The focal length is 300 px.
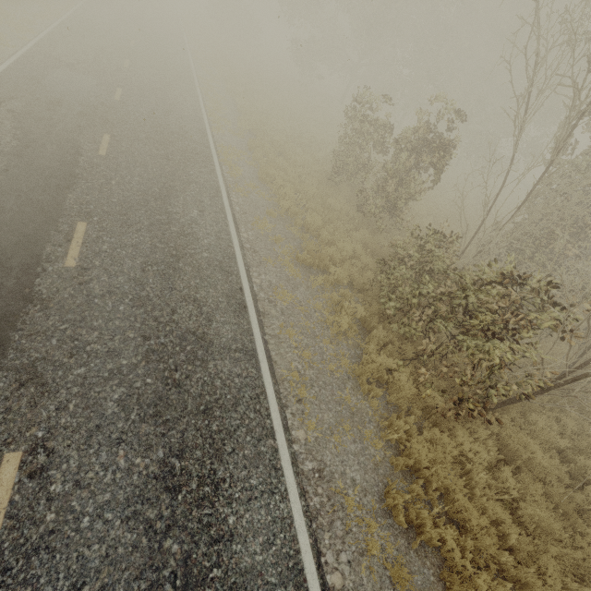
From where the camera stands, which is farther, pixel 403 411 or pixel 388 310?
pixel 388 310

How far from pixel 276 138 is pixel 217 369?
44.0 ft

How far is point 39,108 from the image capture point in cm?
959

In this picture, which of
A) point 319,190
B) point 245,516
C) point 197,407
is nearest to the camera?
point 245,516

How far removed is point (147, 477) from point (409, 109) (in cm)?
3097

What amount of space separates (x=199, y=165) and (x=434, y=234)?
843cm

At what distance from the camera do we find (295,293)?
26.9 ft

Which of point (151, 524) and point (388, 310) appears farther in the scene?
point (388, 310)

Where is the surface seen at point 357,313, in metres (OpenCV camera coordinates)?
(1.69, 0.49, 8.02)

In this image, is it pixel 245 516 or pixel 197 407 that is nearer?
pixel 245 516

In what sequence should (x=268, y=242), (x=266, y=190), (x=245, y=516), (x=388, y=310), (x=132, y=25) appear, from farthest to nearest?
(x=132, y=25) → (x=266, y=190) → (x=268, y=242) → (x=388, y=310) → (x=245, y=516)

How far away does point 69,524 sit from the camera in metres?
3.50

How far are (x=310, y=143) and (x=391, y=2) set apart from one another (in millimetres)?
13305

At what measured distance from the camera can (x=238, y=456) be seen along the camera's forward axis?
15.4 ft

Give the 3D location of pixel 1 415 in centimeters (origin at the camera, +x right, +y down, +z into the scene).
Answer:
(-395, 161, 397)

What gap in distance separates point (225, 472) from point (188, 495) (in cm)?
57

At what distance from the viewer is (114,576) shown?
336 centimetres

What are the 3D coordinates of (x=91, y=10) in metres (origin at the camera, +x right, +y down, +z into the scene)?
(-14.36, -20.09, 20.84)

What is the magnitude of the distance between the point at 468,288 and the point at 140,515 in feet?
22.0

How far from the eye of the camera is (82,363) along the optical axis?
15.6 feet

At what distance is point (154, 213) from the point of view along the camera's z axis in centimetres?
798

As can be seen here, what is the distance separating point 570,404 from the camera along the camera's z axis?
8664 millimetres

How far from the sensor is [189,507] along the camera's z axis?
4.04 m
